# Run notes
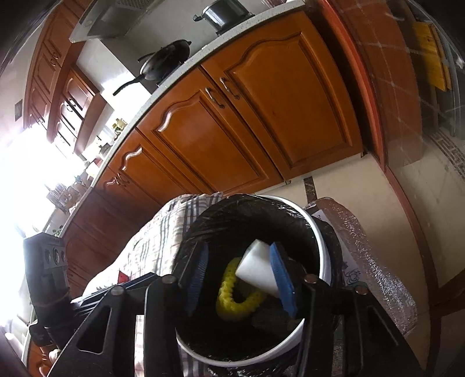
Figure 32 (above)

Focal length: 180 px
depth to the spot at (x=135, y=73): 80cm
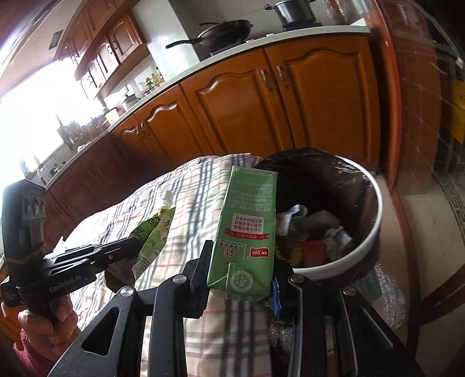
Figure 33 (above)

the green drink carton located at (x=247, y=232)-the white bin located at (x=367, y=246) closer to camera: the green drink carton
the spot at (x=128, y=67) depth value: 109cm
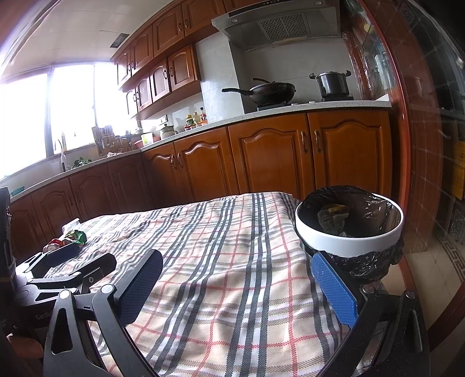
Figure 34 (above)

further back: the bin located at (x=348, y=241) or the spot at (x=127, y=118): the spot at (x=127, y=118)
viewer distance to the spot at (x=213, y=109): 130cm
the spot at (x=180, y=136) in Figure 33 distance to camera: 101cm
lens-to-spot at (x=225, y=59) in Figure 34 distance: 108cm
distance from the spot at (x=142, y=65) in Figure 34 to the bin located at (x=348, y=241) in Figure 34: 208cm
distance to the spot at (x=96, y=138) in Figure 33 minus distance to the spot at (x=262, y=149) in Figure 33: 18cm
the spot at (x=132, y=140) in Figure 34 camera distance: 167cm
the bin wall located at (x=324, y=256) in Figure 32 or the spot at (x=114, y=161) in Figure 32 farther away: the spot at (x=114, y=161) in Figure 32
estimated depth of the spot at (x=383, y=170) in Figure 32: 60cm
